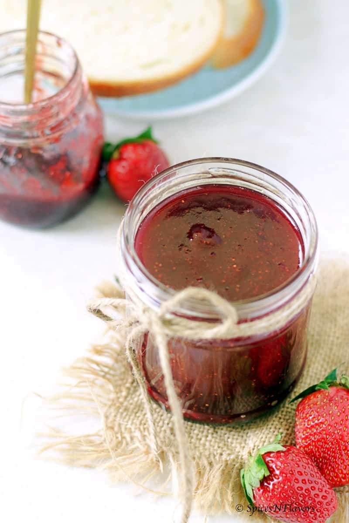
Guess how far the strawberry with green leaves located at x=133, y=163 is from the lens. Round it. Roughly 49 cm.
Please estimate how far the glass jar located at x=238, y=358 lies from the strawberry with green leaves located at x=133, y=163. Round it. I'd say 15 cm.
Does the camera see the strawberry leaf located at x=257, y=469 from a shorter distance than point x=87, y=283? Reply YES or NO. YES
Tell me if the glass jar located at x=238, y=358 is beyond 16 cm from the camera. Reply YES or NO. YES
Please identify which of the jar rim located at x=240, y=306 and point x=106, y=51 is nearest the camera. Pretty sure it's the jar rim located at x=240, y=306.
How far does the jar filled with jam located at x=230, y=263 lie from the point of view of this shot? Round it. About 38 cm.
